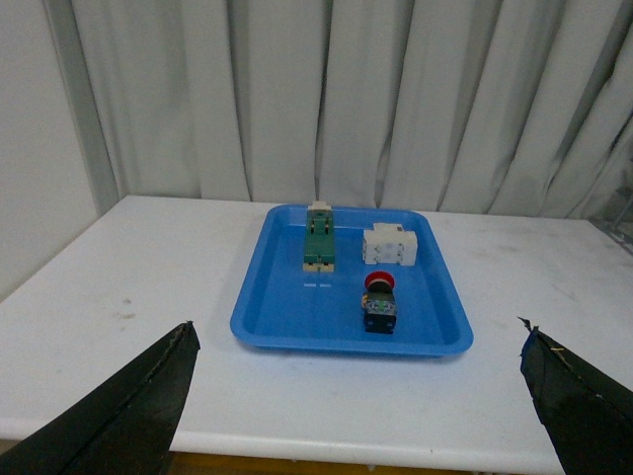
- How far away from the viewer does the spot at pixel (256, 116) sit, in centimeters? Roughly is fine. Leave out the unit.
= 65
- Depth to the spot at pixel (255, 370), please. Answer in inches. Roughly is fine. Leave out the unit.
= 16
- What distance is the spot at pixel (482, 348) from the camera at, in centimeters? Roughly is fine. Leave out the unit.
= 46
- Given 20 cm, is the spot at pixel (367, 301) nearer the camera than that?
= nope
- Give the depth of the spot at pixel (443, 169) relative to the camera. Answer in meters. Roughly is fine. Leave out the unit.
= 0.68
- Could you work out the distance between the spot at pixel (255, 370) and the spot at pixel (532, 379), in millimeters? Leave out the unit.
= 358
